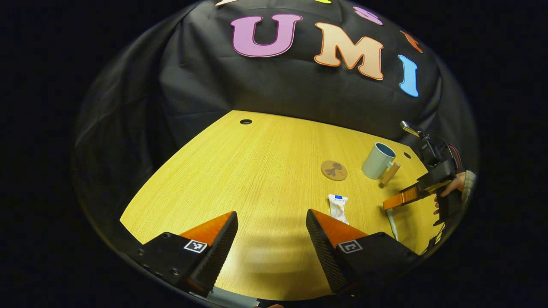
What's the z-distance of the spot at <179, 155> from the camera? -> about 0.380 m
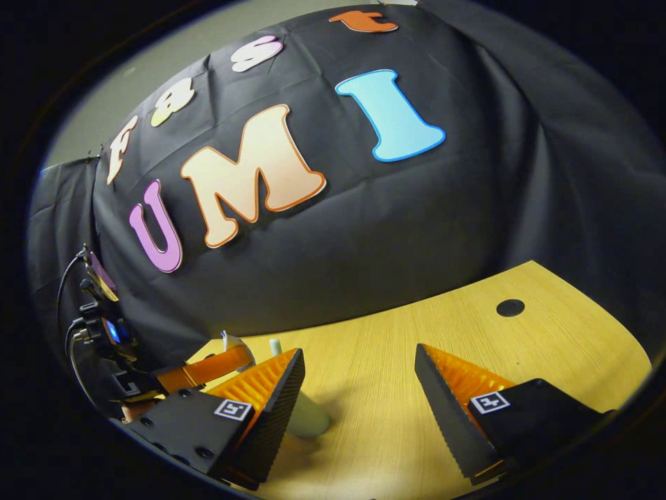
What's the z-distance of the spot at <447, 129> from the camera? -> about 0.354 m
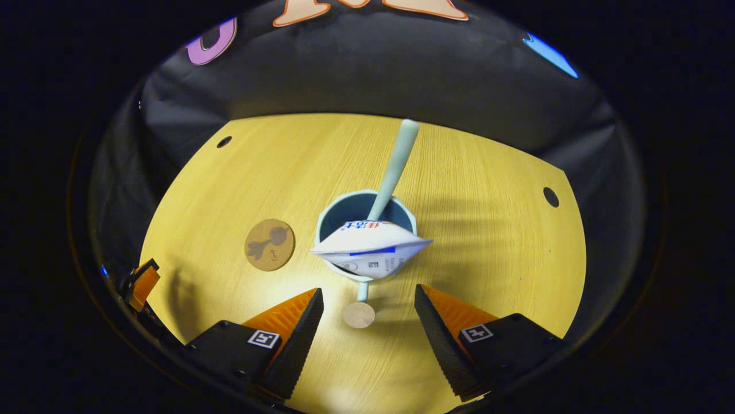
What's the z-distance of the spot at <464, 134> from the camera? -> about 0.334 m
